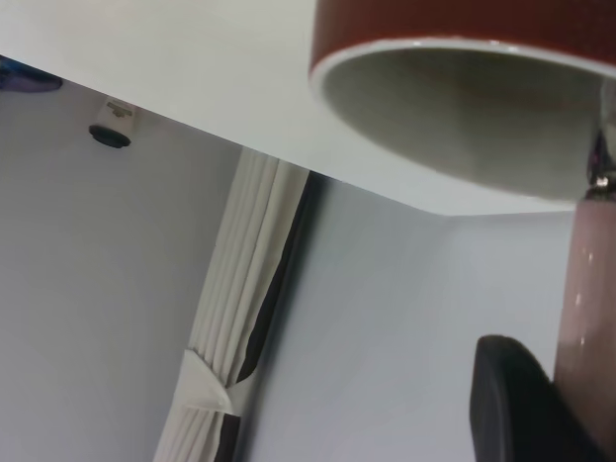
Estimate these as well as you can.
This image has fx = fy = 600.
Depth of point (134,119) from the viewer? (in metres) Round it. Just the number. 1.41
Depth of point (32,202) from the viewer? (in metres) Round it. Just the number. 1.34
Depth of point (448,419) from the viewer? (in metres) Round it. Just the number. 0.64
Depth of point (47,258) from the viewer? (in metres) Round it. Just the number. 1.35
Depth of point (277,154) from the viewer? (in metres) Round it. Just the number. 0.62
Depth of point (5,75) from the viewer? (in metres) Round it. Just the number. 1.29
